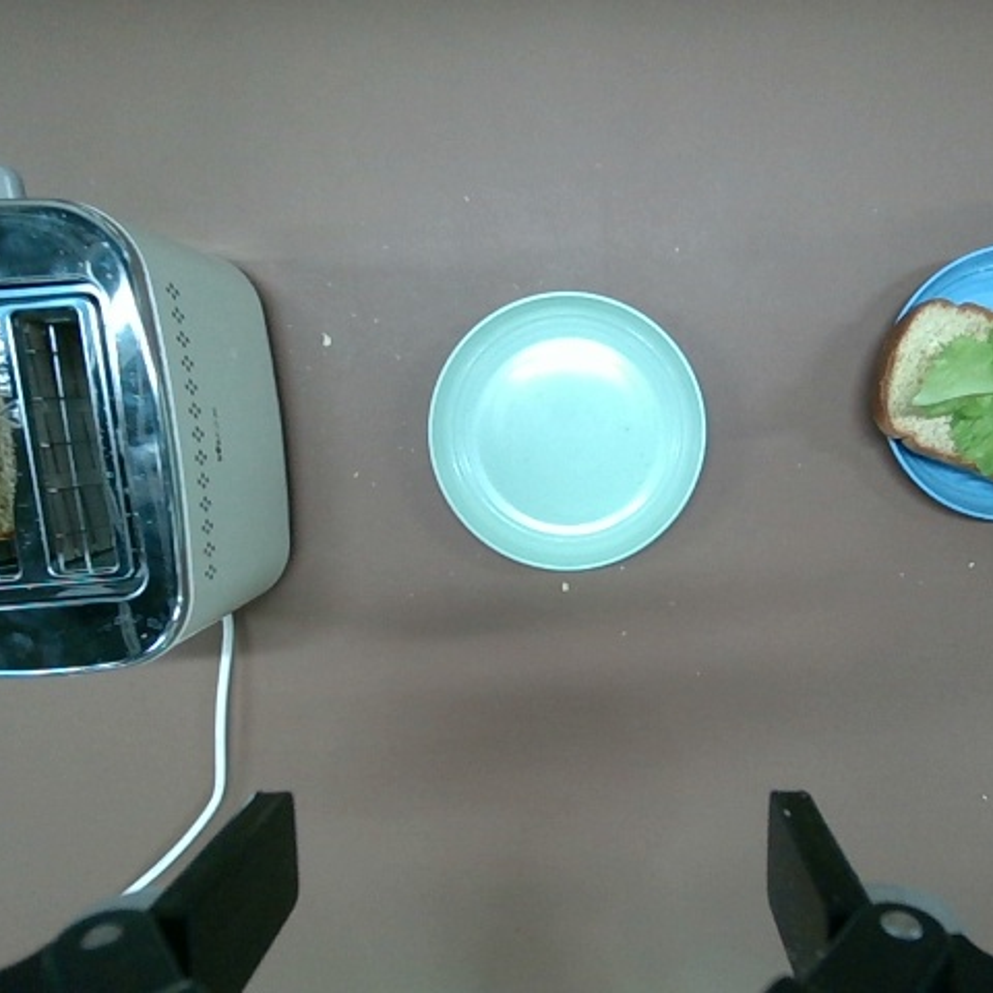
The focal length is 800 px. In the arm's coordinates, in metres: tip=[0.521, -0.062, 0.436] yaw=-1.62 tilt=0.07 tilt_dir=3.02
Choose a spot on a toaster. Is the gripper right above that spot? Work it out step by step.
Toaster: at (121, 336)
Where the gripper would land: (574, 498)
Error right in the image ~ -0.227 m
Error up in the image ~ 0.113 m
Image right, in the arm's axes = (cos(yaw), sin(yaw)) = (cos(-1.62), sin(-1.62)) = (-0.049, -0.999)
Image up, in the arm's axes = (-sin(yaw), cos(yaw)) = (0.999, -0.049)
Move = error right * image right + error up * image up = -0.227 * (-0.049, -0.999) + 0.113 * (0.999, -0.049) = (0.124, 0.221) m
Goal = tip + move = (0.521, -0.062) + (0.124, 0.221) = (0.645, 0.159) m
Distance to move = sqrt(0.124**2 + 0.221**2) = 0.253 m
Lined up (within 0.02 m)? 0.253 >= 0.02, so no
